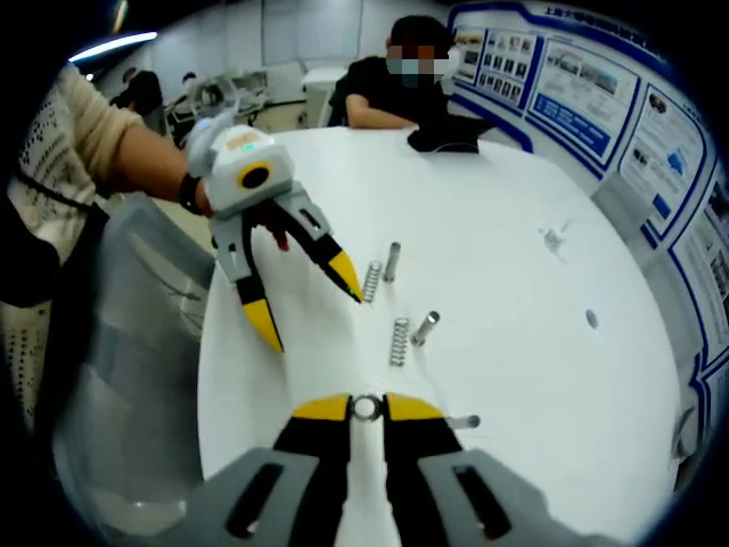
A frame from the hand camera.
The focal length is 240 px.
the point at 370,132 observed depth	59.4 centimeters
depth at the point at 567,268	34.8 centimeters
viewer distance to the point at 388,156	50.2 centimeters
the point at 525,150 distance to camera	195.5 centimeters
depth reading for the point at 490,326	26.9 centimeters
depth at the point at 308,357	23.3 centimeters
